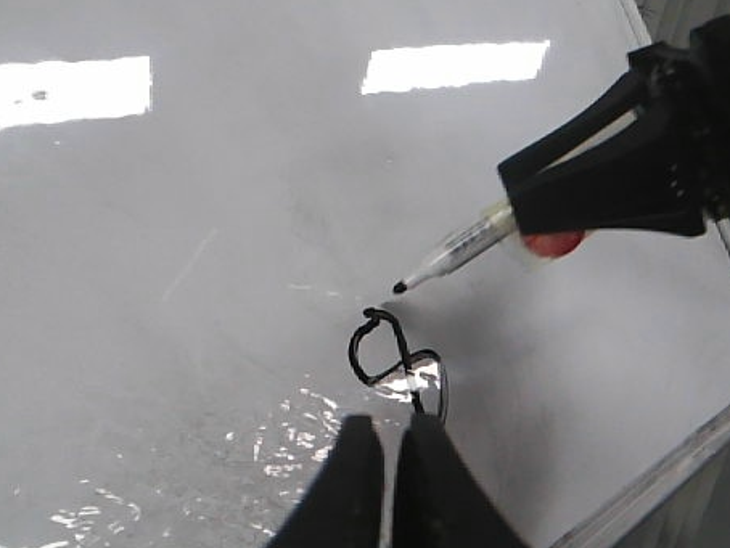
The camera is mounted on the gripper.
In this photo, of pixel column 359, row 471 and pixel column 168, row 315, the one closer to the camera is pixel column 359, row 471.
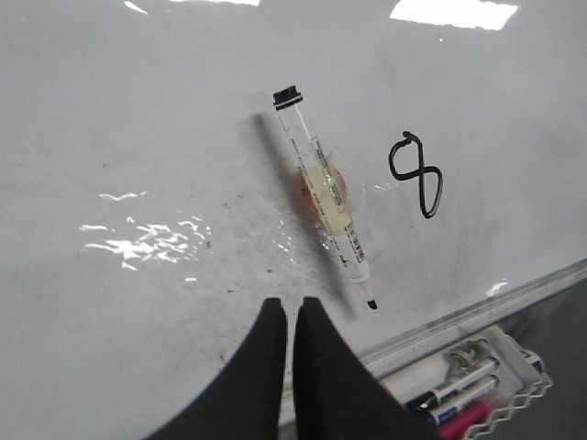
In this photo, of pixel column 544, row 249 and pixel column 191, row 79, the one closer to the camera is pixel column 191, row 79.
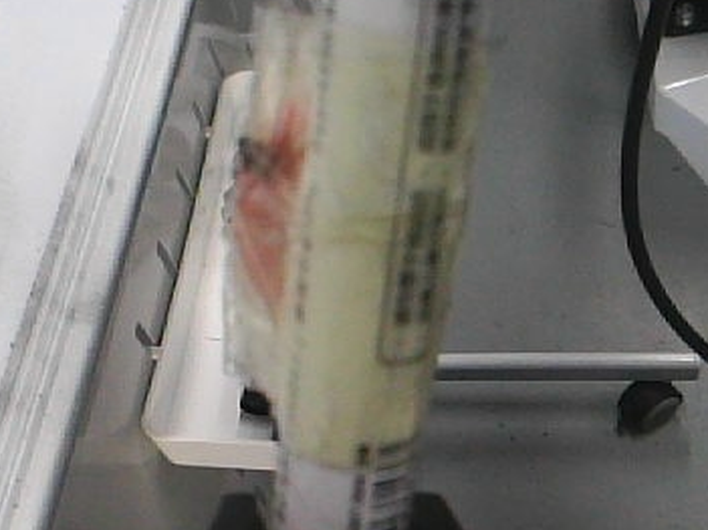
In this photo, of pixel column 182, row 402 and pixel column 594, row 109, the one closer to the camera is pixel column 182, row 402.
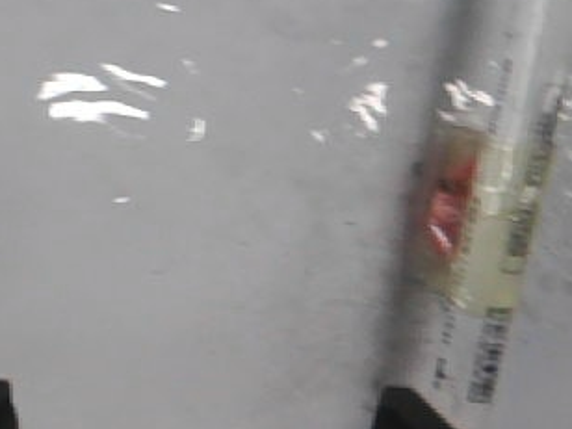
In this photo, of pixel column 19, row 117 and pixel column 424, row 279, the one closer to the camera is pixel column 19, row 117.
